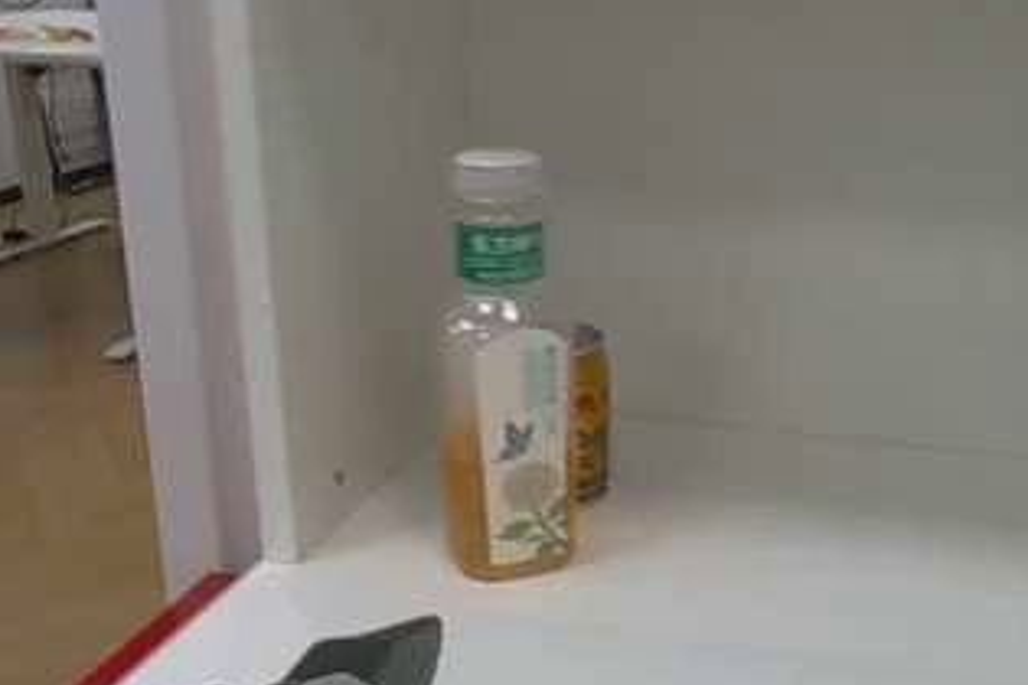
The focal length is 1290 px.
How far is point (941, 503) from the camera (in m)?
0.709
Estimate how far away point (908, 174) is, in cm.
73.6
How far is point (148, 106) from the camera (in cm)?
84.3
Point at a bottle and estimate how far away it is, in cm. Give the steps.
Position in the image: (510, 507)
Edges: (500, 150), (509, 578)
Size in pixels = √((509 - 500)² + (578 - 150)²) = 428 px
Real size ≈ 20.3 cm
Depth = focal length · real size / size in pixels = 1290 · 20.3 / 428 = 61.2 cm
